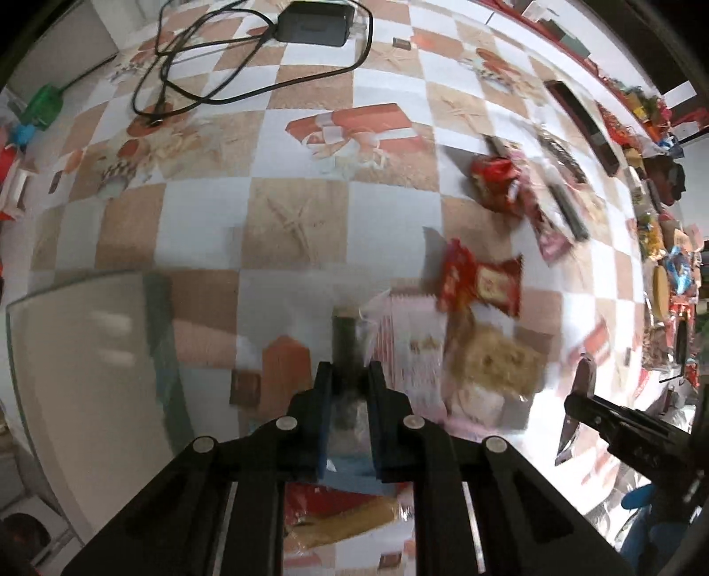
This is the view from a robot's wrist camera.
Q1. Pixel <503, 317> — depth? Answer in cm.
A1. 17.6 centimeters.

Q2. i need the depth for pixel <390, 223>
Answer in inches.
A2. 6.6 inches.

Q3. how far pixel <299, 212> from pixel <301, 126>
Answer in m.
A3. 0.069 meters.

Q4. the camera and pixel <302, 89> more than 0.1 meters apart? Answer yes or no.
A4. Yes.

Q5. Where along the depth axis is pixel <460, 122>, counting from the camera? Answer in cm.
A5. 17.8 centimeters.

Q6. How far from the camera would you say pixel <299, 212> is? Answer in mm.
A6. 160 millimeters.

